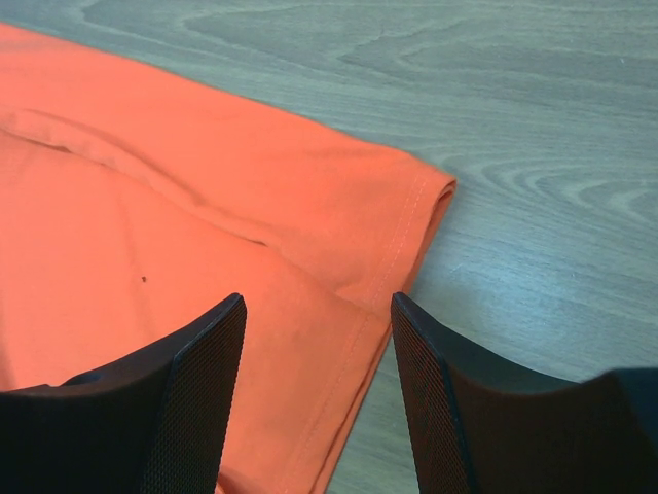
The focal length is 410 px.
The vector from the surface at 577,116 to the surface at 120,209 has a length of 11.8 inches.
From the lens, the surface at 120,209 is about 11.6 inches away.
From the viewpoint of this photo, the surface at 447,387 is 3.1 inches away.
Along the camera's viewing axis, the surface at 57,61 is 13.0 inches out.
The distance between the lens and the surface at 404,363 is 5.0 inches.
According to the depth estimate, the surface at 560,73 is 8.8 inches from the camera.
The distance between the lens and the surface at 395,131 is 9.7 inches.
